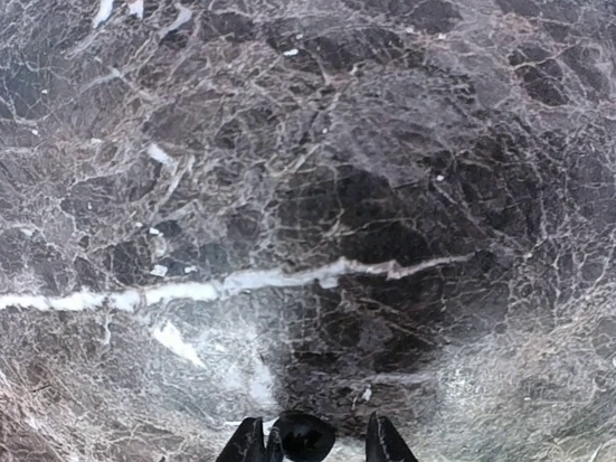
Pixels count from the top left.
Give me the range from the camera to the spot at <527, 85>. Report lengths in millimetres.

Somewhere near 86 mm.

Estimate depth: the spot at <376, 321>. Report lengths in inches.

About 3.9 in.

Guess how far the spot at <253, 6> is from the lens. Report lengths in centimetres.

The camera is 9.3 cm from the spot at <253, 6>.

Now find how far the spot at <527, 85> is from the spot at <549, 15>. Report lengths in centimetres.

Around 2.5 cm, point to point.

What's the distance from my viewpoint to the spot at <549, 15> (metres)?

Its depth is about 0.082 m.

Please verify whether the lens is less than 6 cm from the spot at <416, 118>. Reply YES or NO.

NO

